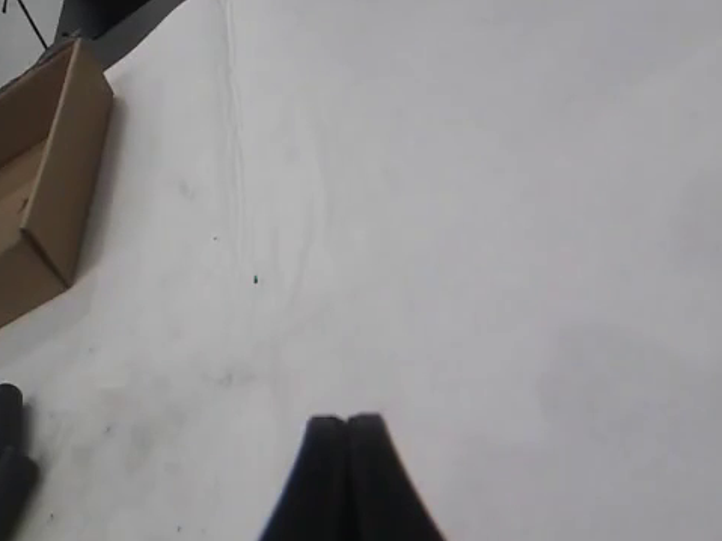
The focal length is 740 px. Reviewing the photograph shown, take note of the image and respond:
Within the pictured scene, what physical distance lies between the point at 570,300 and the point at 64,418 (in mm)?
234

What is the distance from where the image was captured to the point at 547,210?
11.47 inches

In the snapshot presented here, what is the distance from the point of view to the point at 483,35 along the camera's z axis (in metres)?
0.379

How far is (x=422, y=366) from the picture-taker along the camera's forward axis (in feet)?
0.877

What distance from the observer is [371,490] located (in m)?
0.097

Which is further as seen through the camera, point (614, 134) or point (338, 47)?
point (338, 47)

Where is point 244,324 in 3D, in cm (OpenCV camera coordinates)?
(-5.0, 2.3, 32.0)

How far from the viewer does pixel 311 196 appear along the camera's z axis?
13.83 inches

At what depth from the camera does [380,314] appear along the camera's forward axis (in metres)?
0.289

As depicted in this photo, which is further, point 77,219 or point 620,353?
point 77,219

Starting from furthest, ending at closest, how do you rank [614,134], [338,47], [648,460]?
1. [338,47]
2. [614,134]
3. [648,460]

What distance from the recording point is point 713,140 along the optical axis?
0.283 meters

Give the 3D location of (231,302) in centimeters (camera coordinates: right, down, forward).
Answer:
(-5.8, 1.4, 33.3)

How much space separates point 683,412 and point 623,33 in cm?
19.2

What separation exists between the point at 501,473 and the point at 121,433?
17.0 centimetres

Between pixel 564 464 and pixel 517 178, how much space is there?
0.413 ft

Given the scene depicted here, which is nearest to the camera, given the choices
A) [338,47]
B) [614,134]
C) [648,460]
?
[648,460]

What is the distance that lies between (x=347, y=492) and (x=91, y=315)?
1.027ft

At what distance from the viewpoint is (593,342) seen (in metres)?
0.249

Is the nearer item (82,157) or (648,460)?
(648,460)

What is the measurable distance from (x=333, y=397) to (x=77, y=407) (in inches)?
5.58

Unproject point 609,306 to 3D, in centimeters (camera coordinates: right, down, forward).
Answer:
(8.5, 1.2, 25.5)

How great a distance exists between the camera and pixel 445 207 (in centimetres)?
31.3
